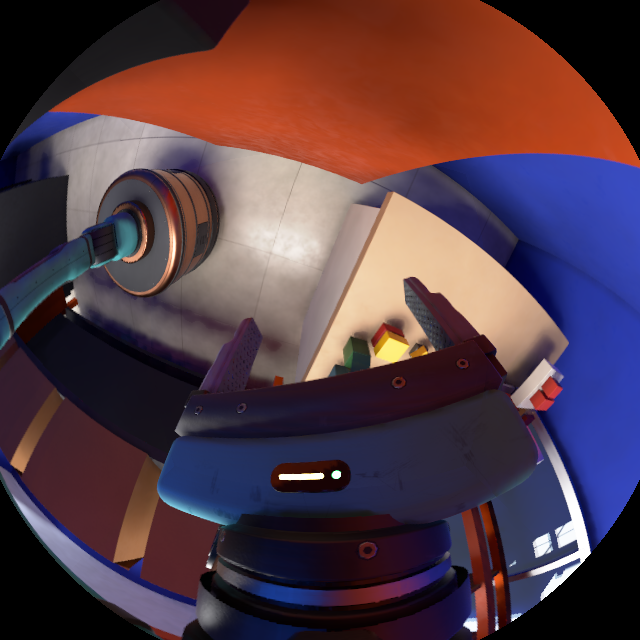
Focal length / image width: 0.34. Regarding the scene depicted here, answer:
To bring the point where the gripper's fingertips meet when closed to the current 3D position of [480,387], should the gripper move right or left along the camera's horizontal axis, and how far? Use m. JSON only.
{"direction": "right", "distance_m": 0.037}

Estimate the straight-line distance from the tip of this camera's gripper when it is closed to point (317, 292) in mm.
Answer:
960

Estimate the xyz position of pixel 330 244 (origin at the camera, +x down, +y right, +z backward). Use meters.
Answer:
(-0.396, 0.055, -1.082)

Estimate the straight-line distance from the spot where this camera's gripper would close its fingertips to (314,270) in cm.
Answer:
104.3

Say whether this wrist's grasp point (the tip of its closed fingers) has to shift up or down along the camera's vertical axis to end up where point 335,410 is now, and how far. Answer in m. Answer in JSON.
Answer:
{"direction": "down", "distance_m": 0.032}

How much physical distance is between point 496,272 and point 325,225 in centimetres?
84.1

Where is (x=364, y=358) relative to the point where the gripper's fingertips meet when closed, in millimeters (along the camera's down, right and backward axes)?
(86, 86, -279)

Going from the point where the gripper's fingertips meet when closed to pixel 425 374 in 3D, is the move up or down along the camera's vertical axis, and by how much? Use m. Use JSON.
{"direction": "down", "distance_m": 0.023}

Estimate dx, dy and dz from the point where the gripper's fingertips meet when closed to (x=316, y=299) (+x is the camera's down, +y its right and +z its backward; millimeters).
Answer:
(-93, -23, -904)

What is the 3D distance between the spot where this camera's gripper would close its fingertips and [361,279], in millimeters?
275

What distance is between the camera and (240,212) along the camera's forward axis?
983 mm

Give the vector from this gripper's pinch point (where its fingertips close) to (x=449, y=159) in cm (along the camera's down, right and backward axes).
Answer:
(-17.9, 14.4, -1.6)

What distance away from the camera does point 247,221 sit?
1.01 metres

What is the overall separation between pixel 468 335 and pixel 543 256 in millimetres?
1513

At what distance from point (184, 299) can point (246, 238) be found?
63.1cm

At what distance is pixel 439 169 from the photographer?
32.07 inches

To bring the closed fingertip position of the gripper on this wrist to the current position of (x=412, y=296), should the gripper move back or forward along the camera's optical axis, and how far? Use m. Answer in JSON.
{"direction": "back", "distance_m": 0.027}

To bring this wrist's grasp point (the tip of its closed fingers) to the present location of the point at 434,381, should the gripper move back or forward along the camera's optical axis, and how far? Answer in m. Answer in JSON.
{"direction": "back", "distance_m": 0.100}

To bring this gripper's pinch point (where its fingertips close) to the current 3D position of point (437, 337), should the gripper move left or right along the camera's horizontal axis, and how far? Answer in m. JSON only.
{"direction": "right", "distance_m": 0.052}

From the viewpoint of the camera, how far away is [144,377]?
1.11 metres
